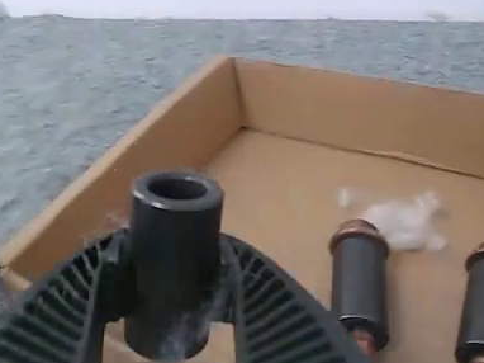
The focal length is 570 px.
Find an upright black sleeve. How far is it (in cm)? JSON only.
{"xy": [174, 255], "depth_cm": 10.8}
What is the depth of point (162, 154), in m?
0.244
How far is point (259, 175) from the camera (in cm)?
26.0
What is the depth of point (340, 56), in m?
0.349
